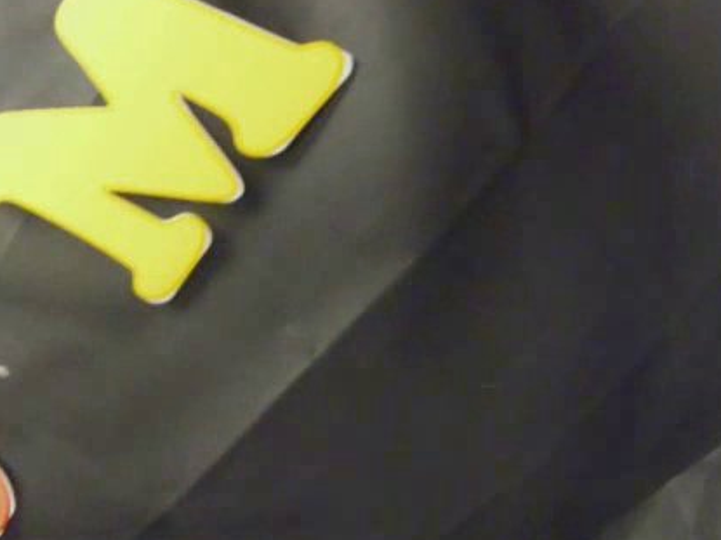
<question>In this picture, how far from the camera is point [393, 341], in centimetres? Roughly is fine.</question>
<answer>59 centimetres</answer>
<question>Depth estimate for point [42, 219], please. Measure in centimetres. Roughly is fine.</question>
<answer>51 centimetres</answer>
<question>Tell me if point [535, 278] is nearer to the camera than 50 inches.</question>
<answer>Yes</answer>
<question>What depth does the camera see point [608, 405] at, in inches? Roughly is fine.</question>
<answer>26 inches</answer>
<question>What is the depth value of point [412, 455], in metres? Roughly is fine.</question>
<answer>0.63 metres</answer>
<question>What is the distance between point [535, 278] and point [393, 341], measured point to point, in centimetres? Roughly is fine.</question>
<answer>18 centimetres</answer>
